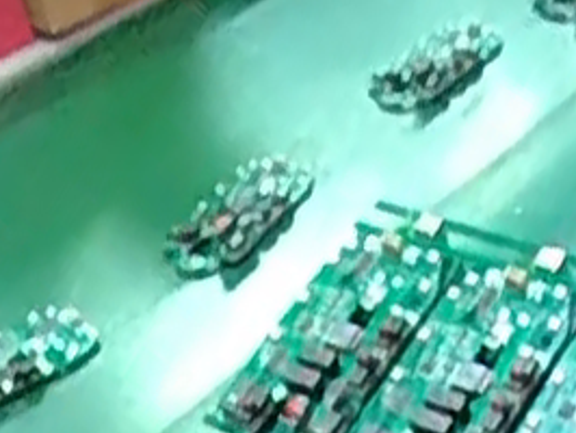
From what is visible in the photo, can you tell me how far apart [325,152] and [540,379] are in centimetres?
31.7

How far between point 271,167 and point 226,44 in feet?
0.52

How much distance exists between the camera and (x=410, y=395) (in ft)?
1.42

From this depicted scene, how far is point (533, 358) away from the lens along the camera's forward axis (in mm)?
430

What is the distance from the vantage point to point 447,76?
2.531 ft

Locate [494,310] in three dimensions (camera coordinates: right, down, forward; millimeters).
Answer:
(66, 30, 448)

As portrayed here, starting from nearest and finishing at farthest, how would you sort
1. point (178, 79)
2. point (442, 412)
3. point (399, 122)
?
point (442, 412) < point (399, 122) < point (178, 79)

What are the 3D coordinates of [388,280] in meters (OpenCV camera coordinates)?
(0.033, 0.021, 0.468)

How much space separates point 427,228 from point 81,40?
1.354ft

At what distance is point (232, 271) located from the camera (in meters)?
0.66

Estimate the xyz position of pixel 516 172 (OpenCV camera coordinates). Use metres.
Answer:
(0.114, -0.022, 0.705)

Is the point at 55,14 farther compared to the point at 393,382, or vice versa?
the point at 55,14

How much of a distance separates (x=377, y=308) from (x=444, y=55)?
347 millimetres

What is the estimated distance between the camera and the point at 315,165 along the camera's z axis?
2.336ft

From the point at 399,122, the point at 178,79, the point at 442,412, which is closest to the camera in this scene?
the point at 442,412

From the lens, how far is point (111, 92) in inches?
33.72

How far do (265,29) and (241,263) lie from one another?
21.9cm

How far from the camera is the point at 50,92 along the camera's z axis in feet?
2.80

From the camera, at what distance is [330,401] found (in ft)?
1.43

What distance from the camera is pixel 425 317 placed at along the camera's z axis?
17.87 inches

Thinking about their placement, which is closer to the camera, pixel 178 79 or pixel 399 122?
pixel 399 122

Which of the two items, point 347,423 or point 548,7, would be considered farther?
point 548,7
